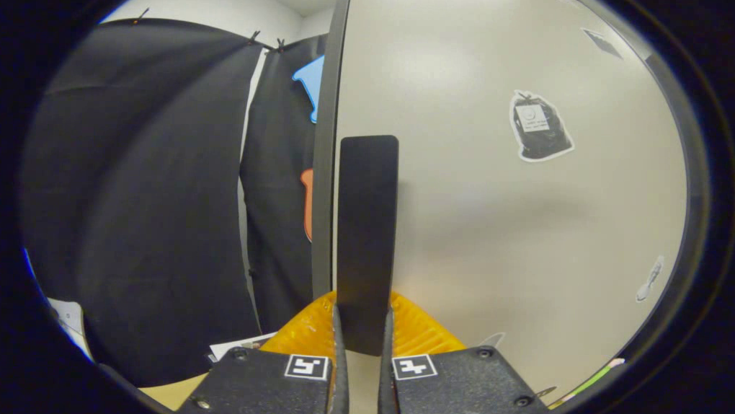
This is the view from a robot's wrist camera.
Input: nearer the camera? the point at 431,295 or the point at 542,252
Output: the point at 542,252
Input: Does the point at 188,75 appear deeper in the image than the point at 499,185? Return a boolean.
Output: true
Input: What is the depth value of the door @ 510,177?
Output: 113 mm
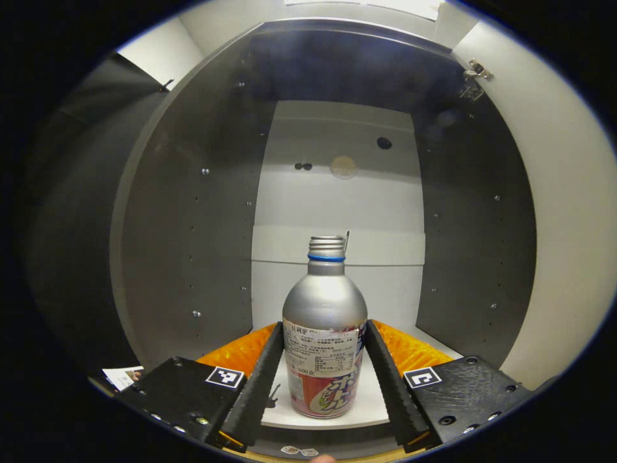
Input: nearer the camera? the point at 180,345 or the silver metal bottle @ 324,321
Output: the silver metal bottle @ 324,321
Input: Does the point at 310,367 appear deeper in the image than the point at 362,128? Return a boolean.
Output: false
Input: What is the depth value of the point at 173,200?
Output: 143 mm
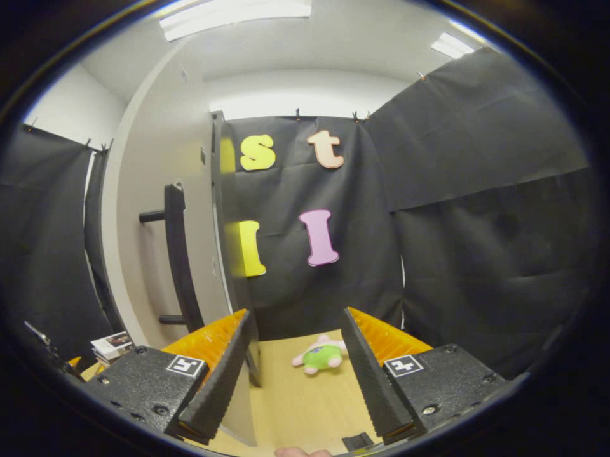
Input: nearer the camera? the point at 421,209 or the plush toy @ 320,355
Output: the plush toy @ 320,355
Input: Does the point at 462,229 appear deeper in the image than the point at 203,134? Return a boolean.
Output: true
Input: What is the depth value of the point at 382,209?
Output: 983 mm
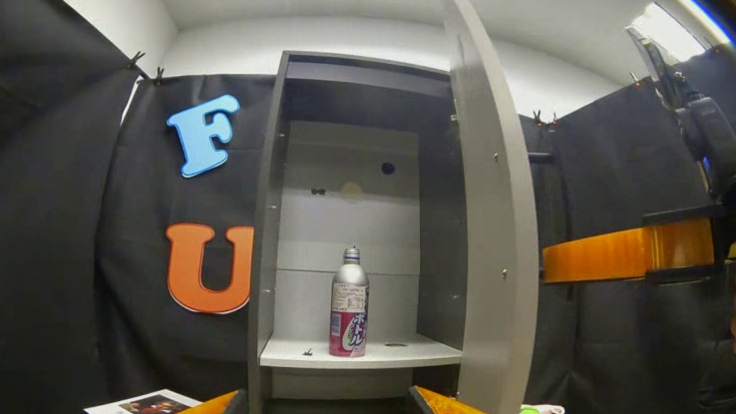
Input: nearer the camera? the cabinet shelf @ 355,361 or the point at 182,82
Output: the cabinet shelf @ 355,361
Input: Does the point at 209,139 appear deeper in the image than the silver bottle @ 348,303? Return a boolean.
Output: true
Input: What is the depth value of the point at 610,221?
Output: 892 mm
